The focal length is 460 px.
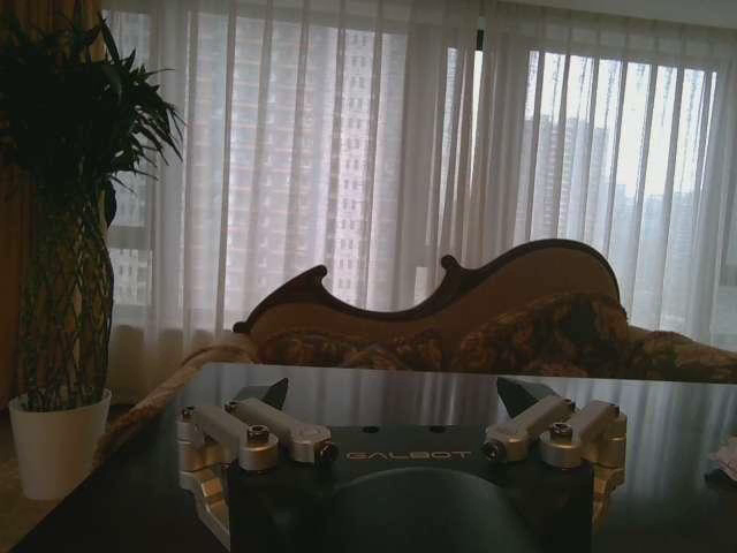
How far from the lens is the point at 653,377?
1533 millimetres

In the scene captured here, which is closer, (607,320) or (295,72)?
(607,320)

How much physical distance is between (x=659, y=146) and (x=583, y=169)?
484 mm

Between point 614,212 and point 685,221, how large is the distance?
45.8 centimetres

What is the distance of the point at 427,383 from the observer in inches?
25.44

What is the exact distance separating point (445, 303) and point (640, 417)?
55.41 inches

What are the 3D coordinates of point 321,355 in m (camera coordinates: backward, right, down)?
(-1.663, -0.175, 0.268)

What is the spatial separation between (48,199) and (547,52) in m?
2.571

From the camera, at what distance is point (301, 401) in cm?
54.7

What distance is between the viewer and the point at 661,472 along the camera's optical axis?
16.44 inches

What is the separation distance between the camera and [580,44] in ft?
8.458

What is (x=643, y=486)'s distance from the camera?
15.24 inches

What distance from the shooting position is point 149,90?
1673 mm

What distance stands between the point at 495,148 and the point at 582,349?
52.60 inches

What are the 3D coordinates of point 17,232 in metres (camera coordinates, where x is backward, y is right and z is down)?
(-2.173, -1.697, -0.241)

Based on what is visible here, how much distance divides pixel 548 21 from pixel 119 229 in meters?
2.646

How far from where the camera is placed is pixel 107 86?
1553mm

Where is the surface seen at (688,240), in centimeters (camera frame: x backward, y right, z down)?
(-270.8, 191.5, -25.2)

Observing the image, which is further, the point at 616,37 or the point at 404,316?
the point at 616,37

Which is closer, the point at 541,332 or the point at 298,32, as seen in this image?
the point at 541,332

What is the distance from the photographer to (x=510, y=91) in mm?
2566
